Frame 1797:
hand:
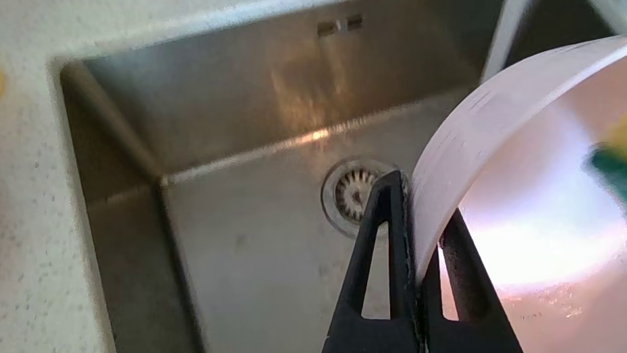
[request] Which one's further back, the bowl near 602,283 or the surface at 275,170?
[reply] surface at 275,170
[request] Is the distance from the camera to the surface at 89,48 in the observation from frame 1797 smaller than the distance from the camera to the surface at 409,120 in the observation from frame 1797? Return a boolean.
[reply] true
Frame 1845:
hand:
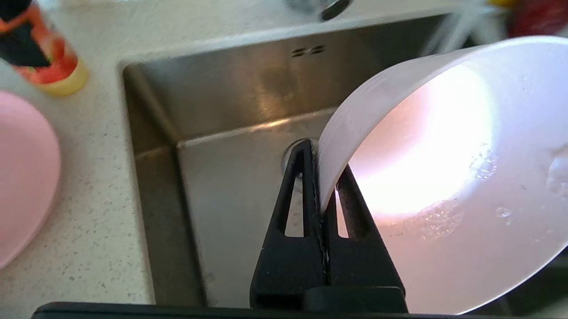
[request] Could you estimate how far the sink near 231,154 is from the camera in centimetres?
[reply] 54.3
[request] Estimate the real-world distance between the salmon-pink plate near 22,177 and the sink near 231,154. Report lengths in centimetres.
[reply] 31.4
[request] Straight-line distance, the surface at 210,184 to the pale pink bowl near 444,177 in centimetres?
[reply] 41.4
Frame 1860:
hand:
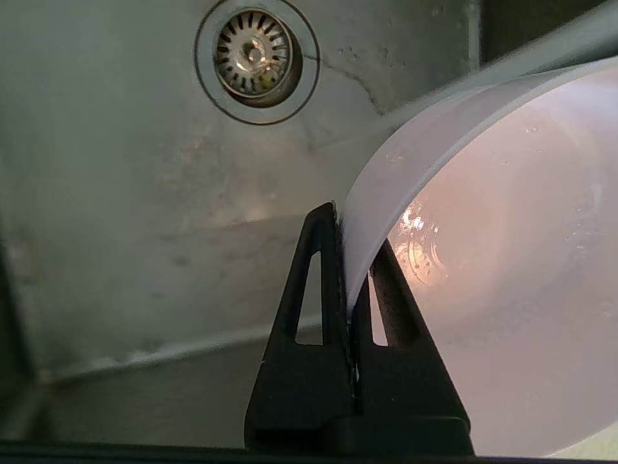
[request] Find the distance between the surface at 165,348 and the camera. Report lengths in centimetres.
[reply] 41.6
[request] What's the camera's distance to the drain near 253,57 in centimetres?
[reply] 39.6
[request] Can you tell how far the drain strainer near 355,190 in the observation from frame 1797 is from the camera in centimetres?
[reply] 57.0
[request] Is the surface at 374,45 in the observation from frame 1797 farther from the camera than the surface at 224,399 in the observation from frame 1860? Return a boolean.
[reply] true
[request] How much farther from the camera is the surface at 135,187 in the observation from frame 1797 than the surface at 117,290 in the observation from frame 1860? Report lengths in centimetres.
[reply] 7.3
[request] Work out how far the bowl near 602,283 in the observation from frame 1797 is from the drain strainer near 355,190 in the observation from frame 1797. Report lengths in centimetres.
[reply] 41.0
